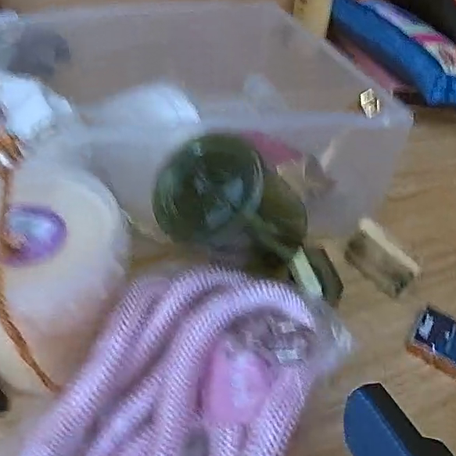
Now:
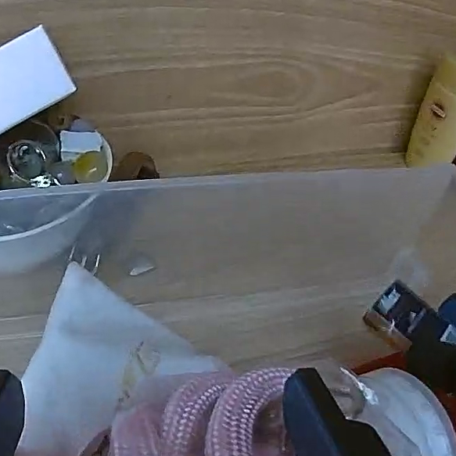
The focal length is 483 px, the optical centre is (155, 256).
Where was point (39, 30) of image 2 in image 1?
out of view
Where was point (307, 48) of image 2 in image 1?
out of view
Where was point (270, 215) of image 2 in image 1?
[121, 41]
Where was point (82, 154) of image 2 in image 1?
[5, 25]
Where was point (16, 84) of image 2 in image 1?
out of view
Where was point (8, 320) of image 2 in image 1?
out of view
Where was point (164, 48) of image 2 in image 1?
out of view
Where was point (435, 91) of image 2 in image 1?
out of view
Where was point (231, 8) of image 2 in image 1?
out of view
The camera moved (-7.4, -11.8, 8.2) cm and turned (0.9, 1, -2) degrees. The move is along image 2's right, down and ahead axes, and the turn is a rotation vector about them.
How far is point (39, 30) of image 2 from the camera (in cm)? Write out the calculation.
Same point in image 1: out of view, so can't triangulate
Depth by eye ≈ 17.9 cm
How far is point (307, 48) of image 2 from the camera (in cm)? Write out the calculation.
Same point in image 1: out of view, so can't triangulate
Depth by eye ≈ 29.1 cm
